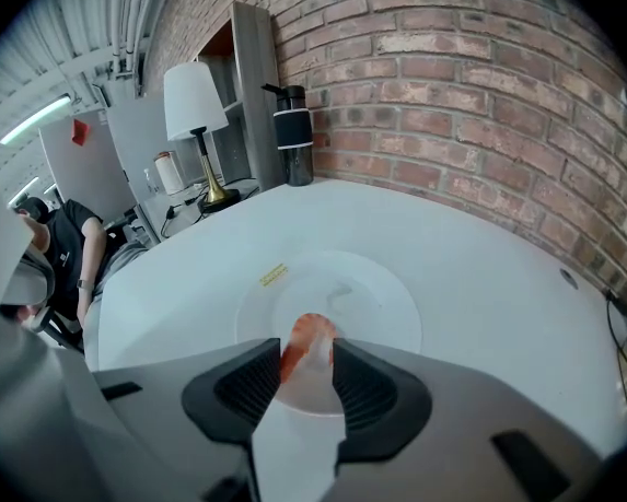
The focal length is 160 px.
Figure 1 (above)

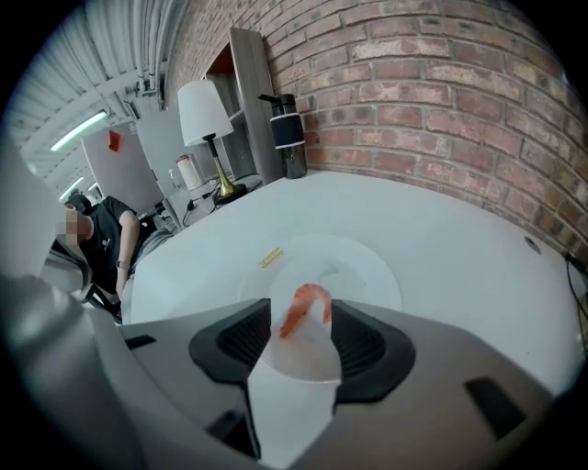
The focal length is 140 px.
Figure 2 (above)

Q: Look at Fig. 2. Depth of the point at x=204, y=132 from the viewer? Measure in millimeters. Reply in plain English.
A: Looks like 276 mm.
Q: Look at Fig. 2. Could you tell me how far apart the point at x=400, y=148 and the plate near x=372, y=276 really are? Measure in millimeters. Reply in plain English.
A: About 338 mm.
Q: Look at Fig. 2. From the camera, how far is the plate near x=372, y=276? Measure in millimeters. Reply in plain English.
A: 124 mm, roughly.
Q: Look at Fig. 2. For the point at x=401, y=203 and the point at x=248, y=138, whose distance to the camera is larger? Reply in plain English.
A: The point at x=248, y=138 is farther.
